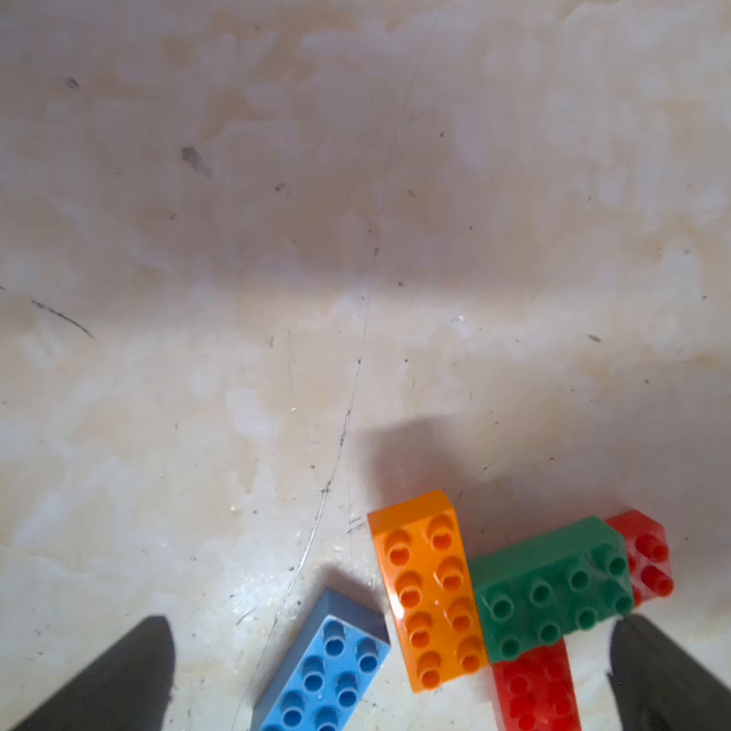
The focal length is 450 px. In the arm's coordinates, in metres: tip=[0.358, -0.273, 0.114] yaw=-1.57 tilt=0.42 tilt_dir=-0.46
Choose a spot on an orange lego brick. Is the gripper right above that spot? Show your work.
Orange lego brick: pixel (416, 527)
Where the gripper would land: (343, 487)
Gap right in the picture ≈ 0.023 m
Gap up in the picture ≈ -0.003 m
Picture right, in the arm's axes = (cos(yaw), sin(yaw)) = (cos(-1.57), sin(-1.57)) = (0.001, -1.000)
Picture up, in the arm's axes = (-sin(yaw), cos(yaw)) = (1.000, 0.001)
Move = gap right × picture right + gap up × picture up = 0.023 × (0.001, -1.000) + (-0.003) × (1.000, 0.001) = (-0.003, -0.023) m
New position = tip + move = (0.358, -0.273) + (-0.003, -0.023) = (0.355, -0.296) m
Length of the move = √((-0.003)² + (-0.023)²) = 0.023 m
Lined up (within 0.02 m)? 0.023 ≥ 0.02, so no
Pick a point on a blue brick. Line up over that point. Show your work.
Blue brick: pixel (332, 661)
Where the gripper would land: (343, 487)
Gap right in the picture ≈ -0.007 m
Gap up in the picture ≈ -0.062 m
Picture right, in the arm's axes = (cos(yaw), sin(yaw)) = (cos(-1.57), sin(-1.57)) = (0.001, -1.000)
Picture up, in the arm's axes = (-sin(yaw), cos(yaw)) = (1.000, 0.001)
Move = gap right × picture right + gap up × picture up = -0.007 × (0.001, -1.000) + (-0.062) × (1.000, 0.001) = (-0.062, 0.007) m
New position = tip + move = (0.358, -0.273) + (-0.062, 0.007) = (0.296, -0.266) m
Length of the move = √((-0.062)² + 0.007²) = 0.062 m
Lined up before the move (within 0.02 m)? 0.062 ≥ 0.02, so no
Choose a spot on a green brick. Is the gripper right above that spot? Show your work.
Green brick: pixel (551, 585)
Where the gripper would land: (343, 487)
Gap right in the picture ≈ 0.077 m
Gap up in the picture ≈ -0.029 m
Picture right, in the arm's axes = (cos(yaw), sin(yaw)) = (cos(-1.57), sin(-1.57)) = (0.001, -1.000)
Picture up, in the arm's axes = (-sin(yaw), cos(yaw)) = (1.000, 0.001)
Move = gap right × picture right + gap up × picture up = 0.077 × (0.001, -1.000) + (-0.029) × (1.000, 0.001) = (-0.029, -0.077) m
New position = tip + move = (0.358, -0.273) + (-0.029, -0.077) = (0.329, -0.350) m
Length of the move = √((-0.029)² + (-0.077)²) = 0.082 m
Lined up (within 0.02 m)? 0.082 ≥ 0.02, so no
